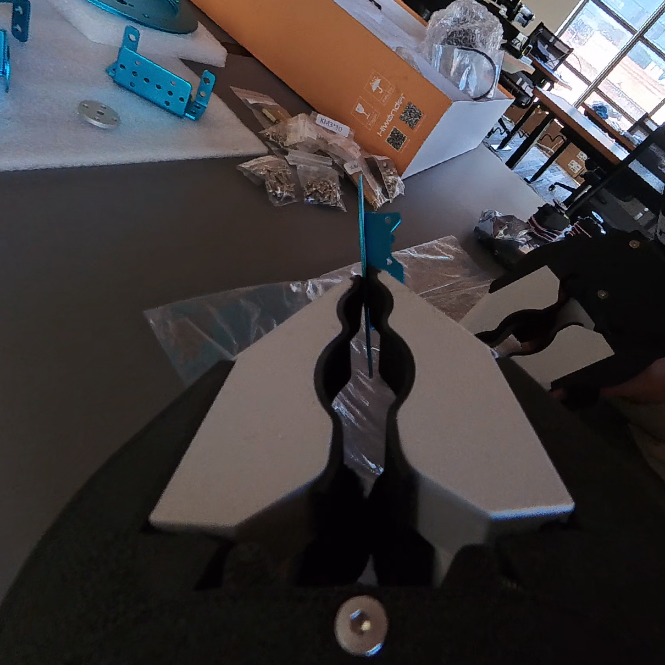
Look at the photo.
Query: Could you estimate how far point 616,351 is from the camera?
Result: ~23.1 cm
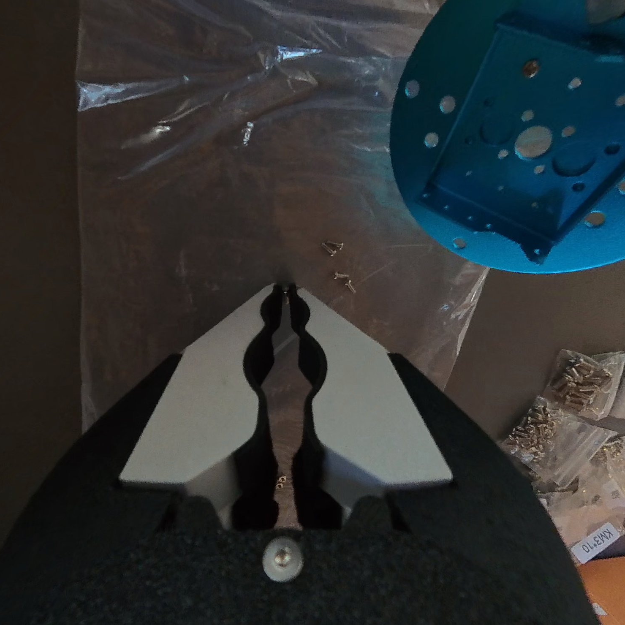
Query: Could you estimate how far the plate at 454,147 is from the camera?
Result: ~10.2 cm
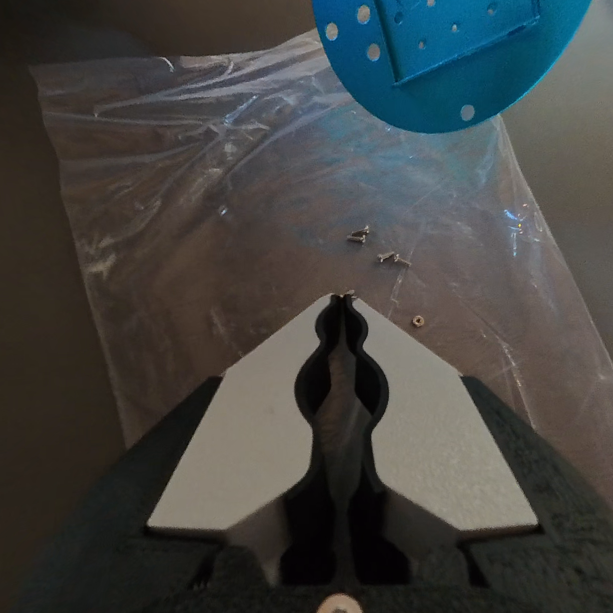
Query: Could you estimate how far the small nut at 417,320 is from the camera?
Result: ~15.2 cm
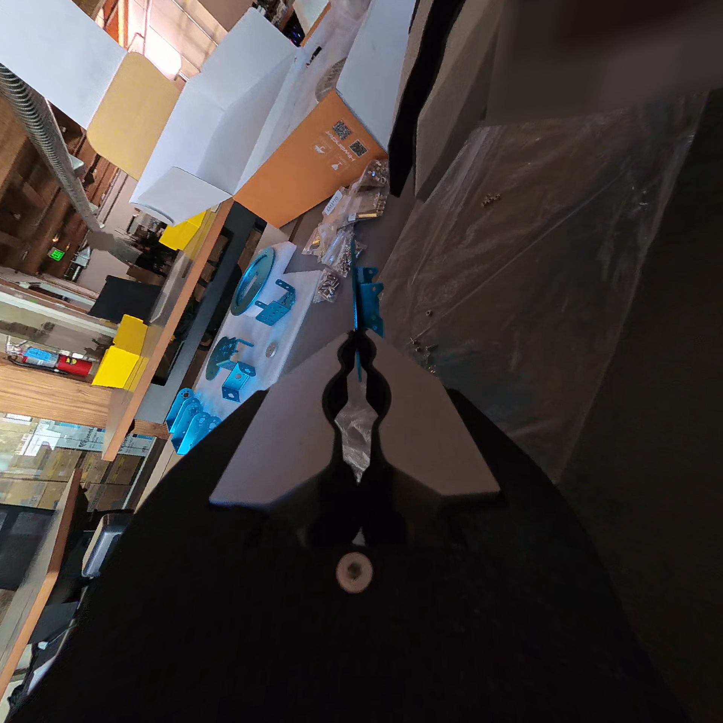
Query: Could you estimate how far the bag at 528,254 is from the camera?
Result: ~17.9 cm
